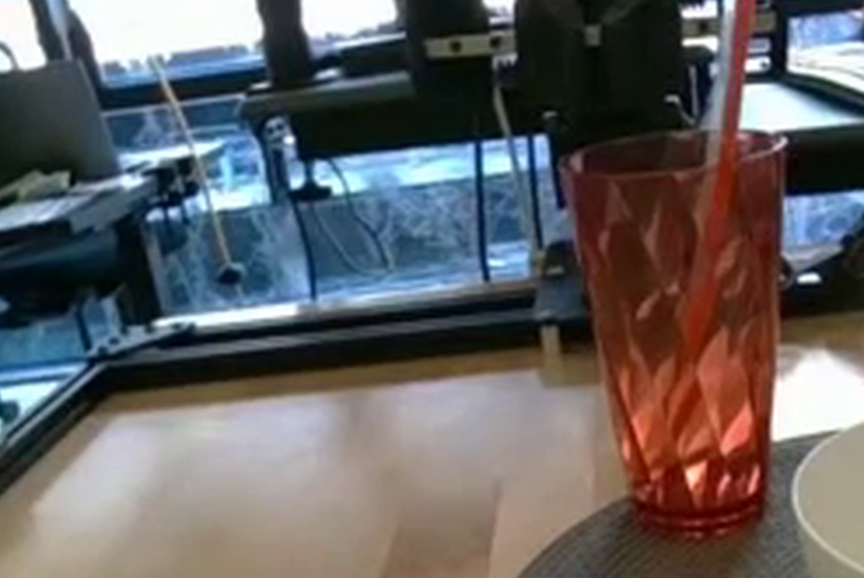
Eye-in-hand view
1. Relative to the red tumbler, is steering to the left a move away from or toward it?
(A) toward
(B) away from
B
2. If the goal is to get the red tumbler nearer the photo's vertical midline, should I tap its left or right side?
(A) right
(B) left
A
